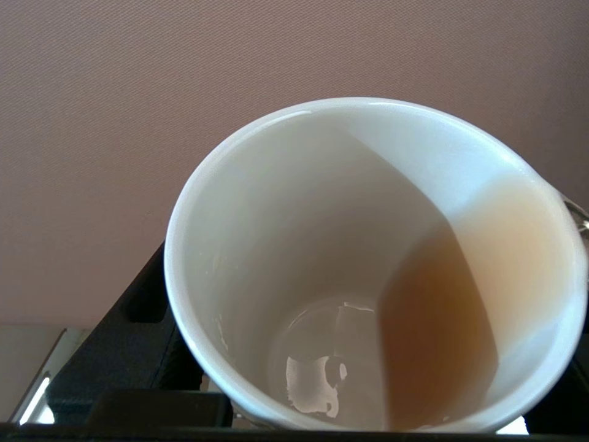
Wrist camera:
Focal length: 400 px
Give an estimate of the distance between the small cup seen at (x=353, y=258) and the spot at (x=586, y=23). 0.267 meters
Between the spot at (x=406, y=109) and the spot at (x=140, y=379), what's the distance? 0.087 meters
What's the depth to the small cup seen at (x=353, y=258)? 0.150 meters
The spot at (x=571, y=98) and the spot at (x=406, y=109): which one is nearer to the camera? the spot at (x=406, y=109)
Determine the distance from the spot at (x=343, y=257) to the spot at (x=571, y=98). 0.273 meters
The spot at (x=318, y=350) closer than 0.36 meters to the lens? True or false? true
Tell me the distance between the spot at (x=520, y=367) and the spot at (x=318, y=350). 0.088 meters
